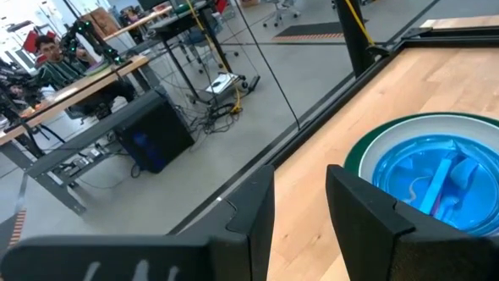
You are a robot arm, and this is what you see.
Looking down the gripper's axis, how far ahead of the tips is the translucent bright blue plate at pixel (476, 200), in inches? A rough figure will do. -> It's 7 inches.
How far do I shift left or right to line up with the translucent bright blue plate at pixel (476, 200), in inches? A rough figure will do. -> It's 9 inches right.
